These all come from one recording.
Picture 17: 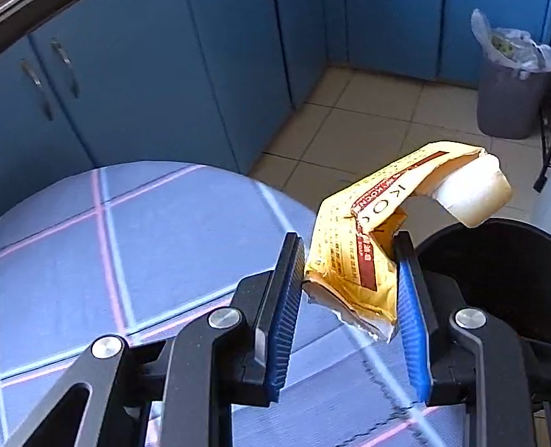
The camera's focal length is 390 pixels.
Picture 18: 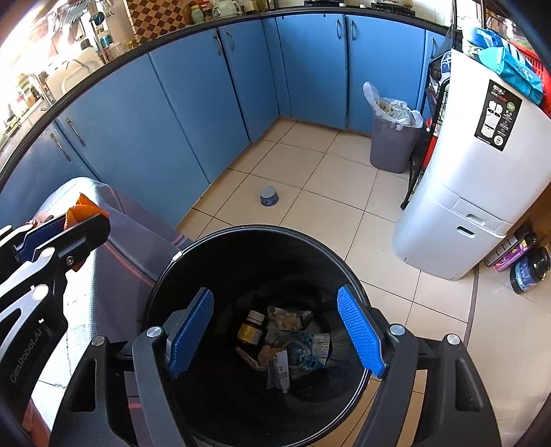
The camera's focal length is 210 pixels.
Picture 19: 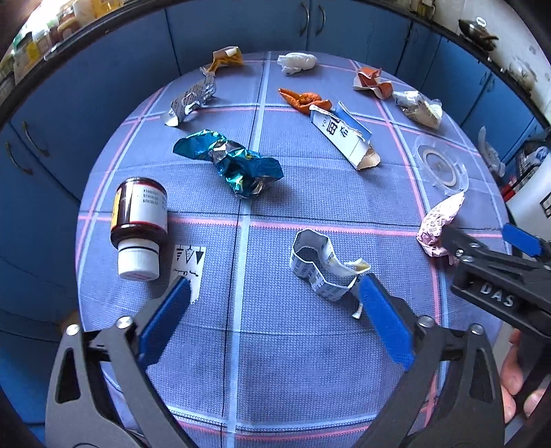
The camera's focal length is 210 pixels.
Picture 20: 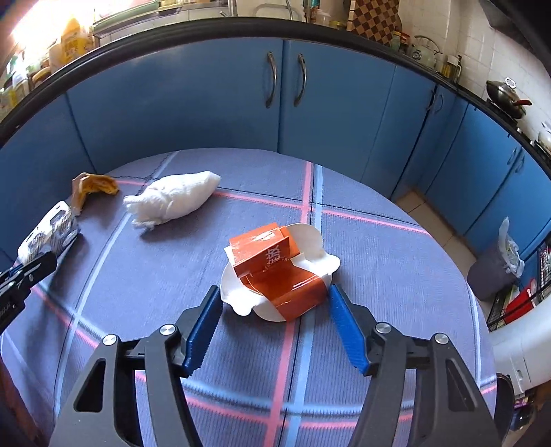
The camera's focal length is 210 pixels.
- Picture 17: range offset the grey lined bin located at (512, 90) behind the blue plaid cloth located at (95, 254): 61.3 centimetres
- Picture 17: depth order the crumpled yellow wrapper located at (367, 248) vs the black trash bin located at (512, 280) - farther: the black trash bin
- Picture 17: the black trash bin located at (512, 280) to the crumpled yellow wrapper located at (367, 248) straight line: 42.3 centimetres
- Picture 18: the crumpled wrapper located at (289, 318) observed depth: 34.6 centimetres
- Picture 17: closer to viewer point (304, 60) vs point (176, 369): point (176, 369)
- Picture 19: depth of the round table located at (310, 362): 11.7 centimetres
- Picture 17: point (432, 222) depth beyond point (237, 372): 93.9 centimetres
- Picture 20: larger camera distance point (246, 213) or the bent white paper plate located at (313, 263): point (246, 213)
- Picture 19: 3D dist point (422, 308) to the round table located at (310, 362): 9.9 centimetres
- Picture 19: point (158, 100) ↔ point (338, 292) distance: 33.4 centimetres
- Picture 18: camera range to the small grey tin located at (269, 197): 89.0 centimetres
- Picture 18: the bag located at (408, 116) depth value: 66.7 centimetres
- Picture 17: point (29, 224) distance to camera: 40.1 centimetres
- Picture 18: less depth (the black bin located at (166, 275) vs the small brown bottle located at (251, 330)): the black bin
